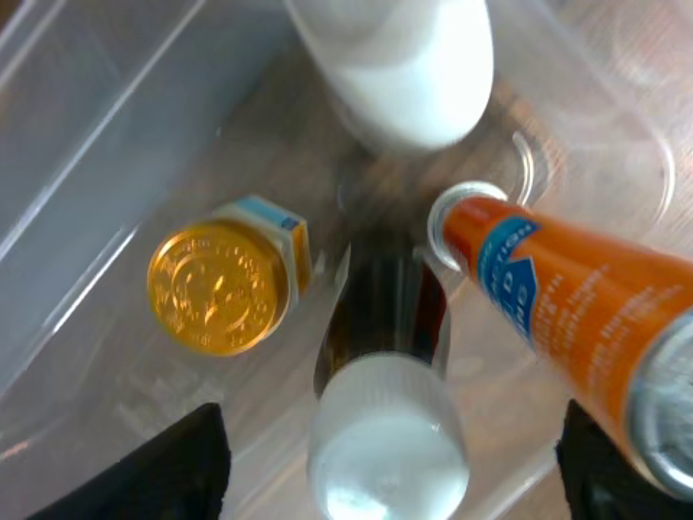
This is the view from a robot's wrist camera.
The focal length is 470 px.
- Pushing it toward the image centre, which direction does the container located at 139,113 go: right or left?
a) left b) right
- b
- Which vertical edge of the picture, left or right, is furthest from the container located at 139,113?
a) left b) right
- b
